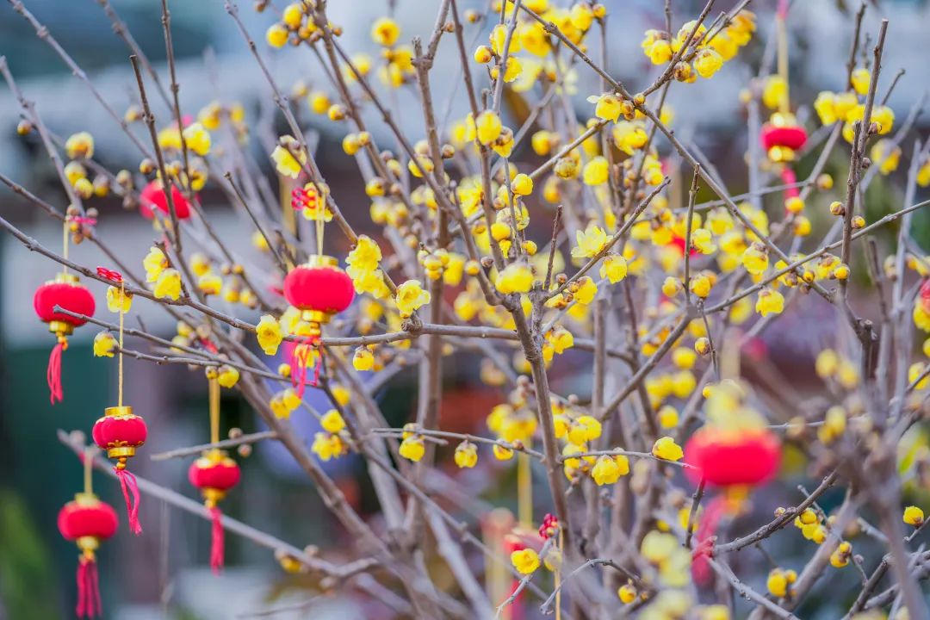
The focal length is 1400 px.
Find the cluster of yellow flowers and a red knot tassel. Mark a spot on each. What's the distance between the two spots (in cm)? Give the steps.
Cluster of yellow flowers: pixel (699, 46), depth: about 84.0 cm
Red knot tassel: pixel (217, 540), depth: about 99.4 cm
Difference across the image: about 45.2 cm
Depth difference = 99.4 - 84.0 = 15.4 cm
Distance = sqrt(difference across the image^2 + depth difference^2) = sqrt(45.2^2 + 15.4^2) = 47.8 cm
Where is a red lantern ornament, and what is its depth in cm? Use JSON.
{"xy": [315, 308], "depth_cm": 77.7}
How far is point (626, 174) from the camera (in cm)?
92.9
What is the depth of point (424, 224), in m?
0.999
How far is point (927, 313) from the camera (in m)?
0.910
